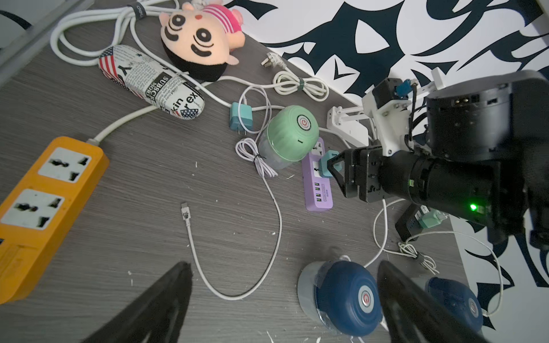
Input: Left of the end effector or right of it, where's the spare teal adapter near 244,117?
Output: left
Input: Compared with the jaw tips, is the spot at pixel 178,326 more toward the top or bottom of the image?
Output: bottom
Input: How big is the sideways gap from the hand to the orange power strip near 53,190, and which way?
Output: left 0.247 m
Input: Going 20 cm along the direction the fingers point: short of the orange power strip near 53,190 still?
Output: no
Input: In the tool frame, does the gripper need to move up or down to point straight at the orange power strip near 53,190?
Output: down
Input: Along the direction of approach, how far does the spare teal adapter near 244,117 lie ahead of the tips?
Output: 0.312 m
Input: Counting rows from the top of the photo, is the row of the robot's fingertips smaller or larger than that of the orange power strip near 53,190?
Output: larger
